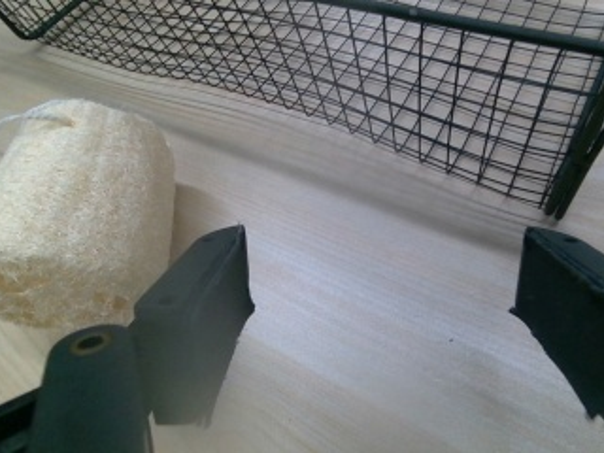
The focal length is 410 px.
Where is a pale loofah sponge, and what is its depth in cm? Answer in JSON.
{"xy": [59, 240], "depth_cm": 12.3}
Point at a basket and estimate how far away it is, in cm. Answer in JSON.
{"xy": [516, 100], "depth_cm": 19.4}
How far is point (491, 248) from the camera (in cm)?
16.1
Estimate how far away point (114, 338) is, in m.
0.063
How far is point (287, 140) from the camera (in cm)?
20.7
